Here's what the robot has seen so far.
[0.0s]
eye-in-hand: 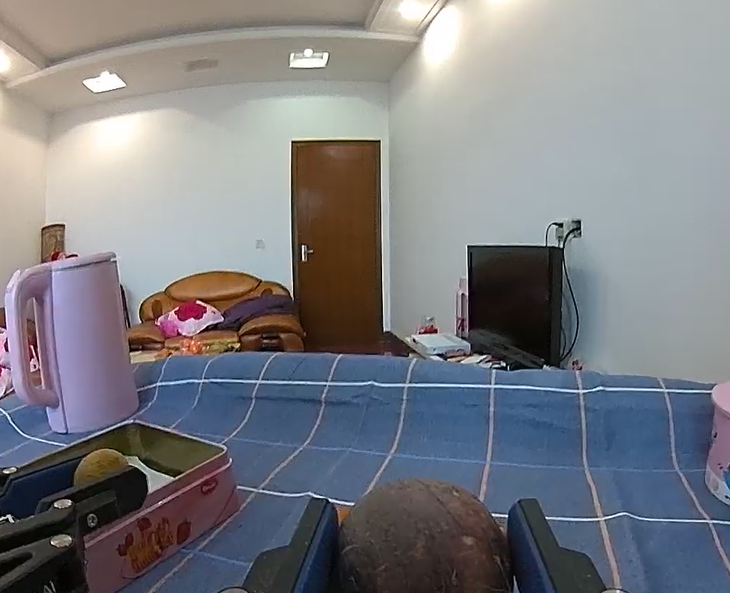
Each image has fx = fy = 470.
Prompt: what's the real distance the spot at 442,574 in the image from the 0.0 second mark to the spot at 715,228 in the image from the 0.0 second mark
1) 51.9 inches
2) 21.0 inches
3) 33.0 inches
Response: 1

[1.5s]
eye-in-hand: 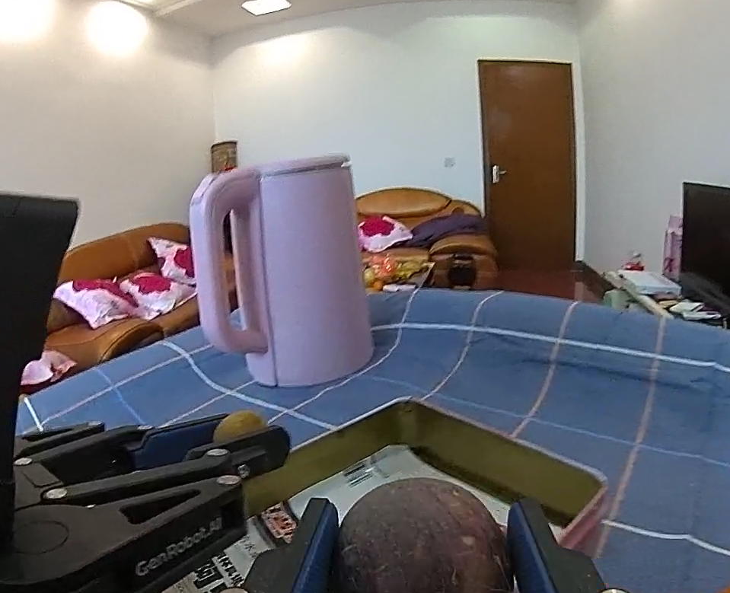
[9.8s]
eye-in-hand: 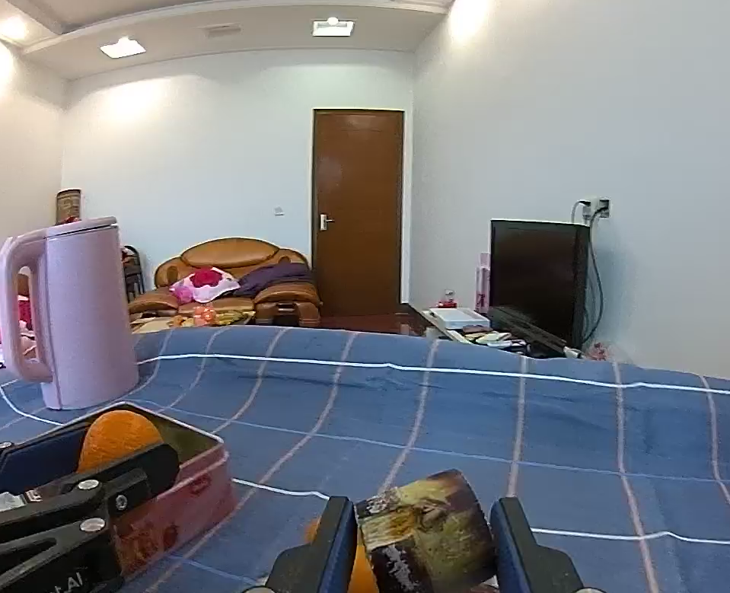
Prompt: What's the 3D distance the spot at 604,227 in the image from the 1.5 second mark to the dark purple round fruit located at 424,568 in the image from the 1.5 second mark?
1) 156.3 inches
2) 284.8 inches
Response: 1

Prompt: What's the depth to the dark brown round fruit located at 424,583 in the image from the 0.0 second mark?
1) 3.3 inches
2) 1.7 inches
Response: 1

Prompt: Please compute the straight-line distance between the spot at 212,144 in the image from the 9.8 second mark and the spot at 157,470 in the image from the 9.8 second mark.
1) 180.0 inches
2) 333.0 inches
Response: 1

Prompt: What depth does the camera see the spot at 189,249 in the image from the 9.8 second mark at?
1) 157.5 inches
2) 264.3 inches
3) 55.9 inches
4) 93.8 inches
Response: 1

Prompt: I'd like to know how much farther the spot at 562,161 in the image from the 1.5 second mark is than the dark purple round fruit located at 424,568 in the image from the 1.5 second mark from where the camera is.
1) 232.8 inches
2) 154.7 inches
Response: 2

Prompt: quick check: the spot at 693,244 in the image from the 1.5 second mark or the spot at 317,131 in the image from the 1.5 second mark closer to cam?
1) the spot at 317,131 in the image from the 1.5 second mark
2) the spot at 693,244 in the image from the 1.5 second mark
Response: 2

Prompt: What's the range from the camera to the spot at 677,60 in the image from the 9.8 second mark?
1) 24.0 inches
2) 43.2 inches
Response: 2

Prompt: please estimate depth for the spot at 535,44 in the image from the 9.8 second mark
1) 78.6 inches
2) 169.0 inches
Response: 1

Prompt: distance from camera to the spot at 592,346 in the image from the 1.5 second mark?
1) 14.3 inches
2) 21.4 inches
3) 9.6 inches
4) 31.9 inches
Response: 1

